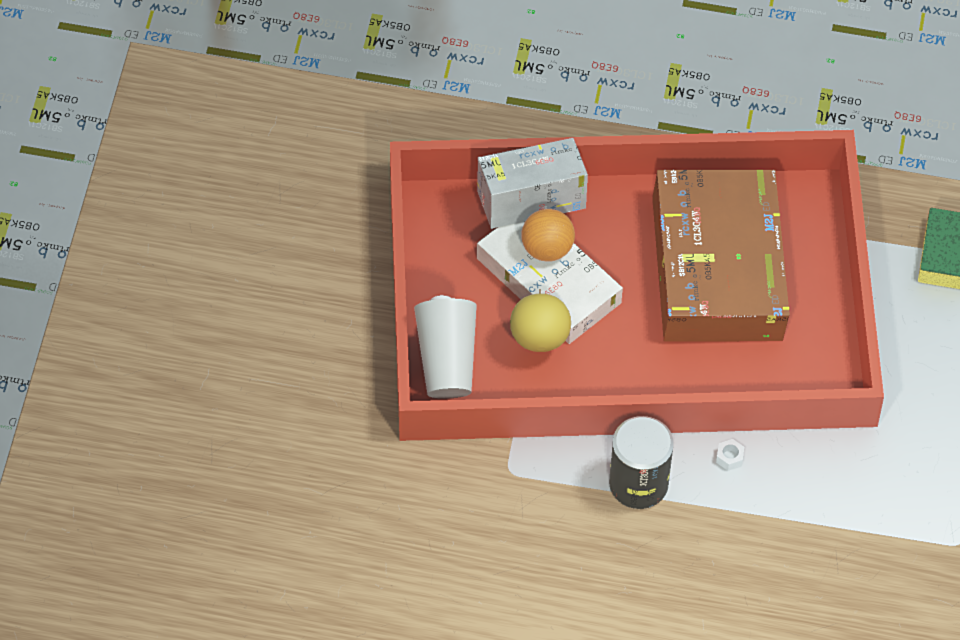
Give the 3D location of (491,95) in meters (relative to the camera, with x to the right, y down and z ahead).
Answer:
(0.018, -0.358, 5.991)

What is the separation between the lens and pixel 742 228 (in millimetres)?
4783

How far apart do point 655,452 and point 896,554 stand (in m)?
0.33

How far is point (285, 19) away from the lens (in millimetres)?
6063

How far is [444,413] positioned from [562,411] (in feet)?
0.48

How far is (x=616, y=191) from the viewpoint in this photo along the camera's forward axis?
4.89 m

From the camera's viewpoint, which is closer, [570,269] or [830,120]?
[570,269]

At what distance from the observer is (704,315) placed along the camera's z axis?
15.458 feet

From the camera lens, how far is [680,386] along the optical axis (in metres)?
4.74

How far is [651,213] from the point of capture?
487.1 cm

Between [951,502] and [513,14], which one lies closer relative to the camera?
[951,502]

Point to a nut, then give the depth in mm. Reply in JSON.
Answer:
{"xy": [733, 448], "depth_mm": 4685}

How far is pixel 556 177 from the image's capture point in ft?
15.64

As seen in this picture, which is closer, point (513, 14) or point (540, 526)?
point (540, 526)

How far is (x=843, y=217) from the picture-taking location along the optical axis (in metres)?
4.87

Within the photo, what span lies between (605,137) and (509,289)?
0.772 feet

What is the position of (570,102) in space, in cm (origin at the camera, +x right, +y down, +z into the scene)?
(14.4, -34.7, 598.6)

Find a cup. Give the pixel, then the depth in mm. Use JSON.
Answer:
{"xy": [447, 345], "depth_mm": 4639}

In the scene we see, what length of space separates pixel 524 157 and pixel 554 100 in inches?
47.66
